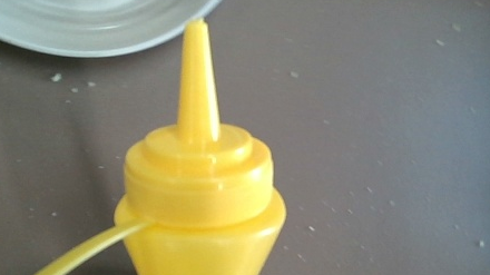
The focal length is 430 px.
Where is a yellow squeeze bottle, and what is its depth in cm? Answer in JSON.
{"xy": [198, 173], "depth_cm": 10.0}
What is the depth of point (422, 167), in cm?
34.1
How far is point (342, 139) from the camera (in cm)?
31.2
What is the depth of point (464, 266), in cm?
37.5
